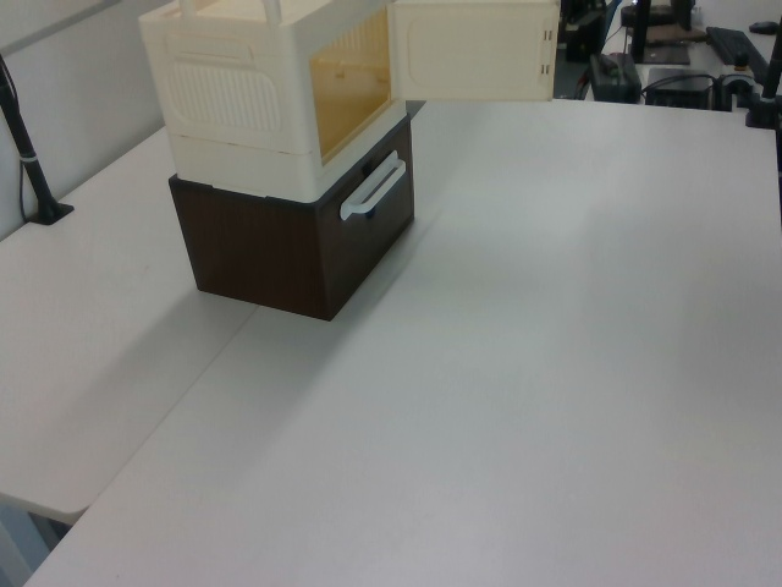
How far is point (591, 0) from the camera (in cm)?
112.0
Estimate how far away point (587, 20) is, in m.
1.159
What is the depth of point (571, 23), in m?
1.176
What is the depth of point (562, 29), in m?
1.195
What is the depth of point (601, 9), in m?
1.115
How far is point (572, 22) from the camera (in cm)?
116.4
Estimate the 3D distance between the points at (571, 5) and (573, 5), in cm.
0.4
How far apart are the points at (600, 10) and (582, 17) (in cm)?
3.0
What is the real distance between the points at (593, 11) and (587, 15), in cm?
1.2
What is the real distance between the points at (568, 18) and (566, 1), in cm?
2.6
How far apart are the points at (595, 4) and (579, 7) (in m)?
0.049
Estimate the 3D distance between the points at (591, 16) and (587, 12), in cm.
1.5
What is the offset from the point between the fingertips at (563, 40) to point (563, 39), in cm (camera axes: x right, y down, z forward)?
-0.3, 0.2, -1.2
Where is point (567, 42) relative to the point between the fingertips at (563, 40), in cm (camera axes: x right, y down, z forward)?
0.3, 0.6, -1.3
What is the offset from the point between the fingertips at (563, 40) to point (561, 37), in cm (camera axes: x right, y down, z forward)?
-0.7, -0.1, -1.4
